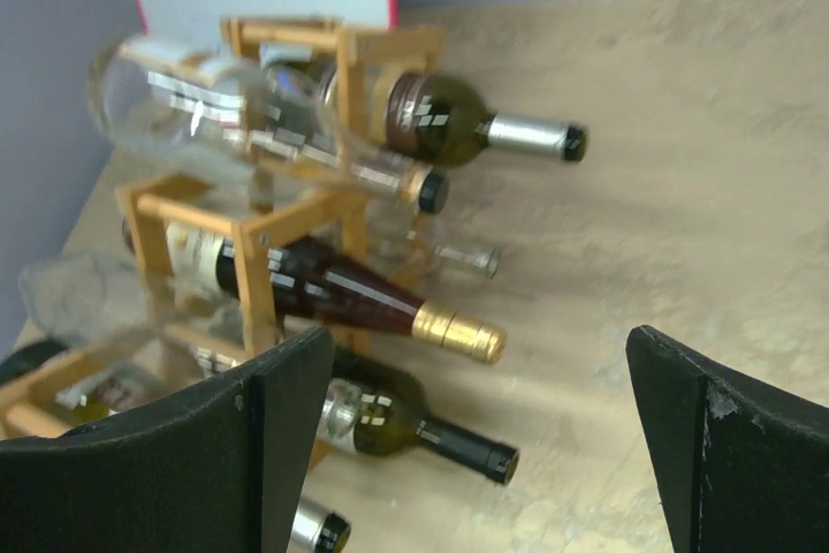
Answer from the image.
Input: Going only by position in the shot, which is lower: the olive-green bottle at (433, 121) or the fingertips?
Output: The fingertips.
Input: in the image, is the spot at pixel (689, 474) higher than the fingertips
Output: No.
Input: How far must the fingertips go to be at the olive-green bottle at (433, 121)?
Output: 264 millimetres.
